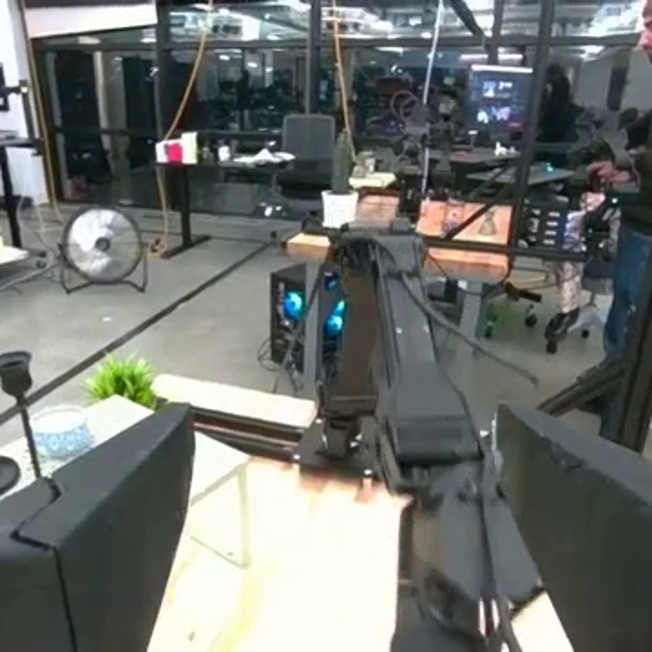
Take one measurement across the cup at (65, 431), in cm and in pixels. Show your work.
Physical span: about 5.5 cm
Edge pixels: (35, 438), (86, 427)
Span in the image = sqrt((86 - 35)^2 + (438 - 427)^2) = 52 px
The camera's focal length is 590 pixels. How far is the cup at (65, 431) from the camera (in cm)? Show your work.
Depth = focal length * physical span / span in the image = 590 * 5.5 / 52 = 62.4 cm
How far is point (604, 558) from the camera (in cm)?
7.6
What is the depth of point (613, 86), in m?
3.210
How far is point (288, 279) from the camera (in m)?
2.642
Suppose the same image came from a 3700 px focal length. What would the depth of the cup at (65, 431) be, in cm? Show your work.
Depth = focal length * physical span / span in the image = 3700 * 5.5 / 52 = 391.3 cm
